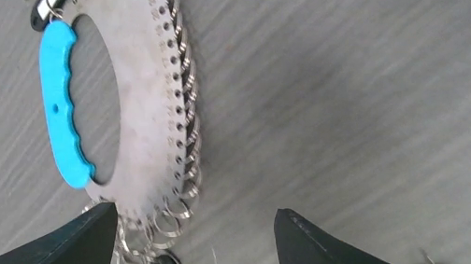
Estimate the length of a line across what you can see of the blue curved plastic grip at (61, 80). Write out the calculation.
True span ~ 11.6 cm
Endpoints: (53, 22), (76, 188)
Span in pixels = sqrt((76 - 53)**2 + (188 - 22)**2) = 168 px
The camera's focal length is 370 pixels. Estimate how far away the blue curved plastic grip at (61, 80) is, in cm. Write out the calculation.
Distance = focal length * true span / span in pixels = 370 * 11.6 / 168 = 25.5 cm
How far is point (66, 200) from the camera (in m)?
0.272
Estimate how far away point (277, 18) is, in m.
0.182
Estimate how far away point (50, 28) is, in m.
0.253
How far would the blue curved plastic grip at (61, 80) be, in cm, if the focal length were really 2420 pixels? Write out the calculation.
Distance = focal length * true span / span in pixels = 2420 * 11.6 / 168 = 167.1 cm
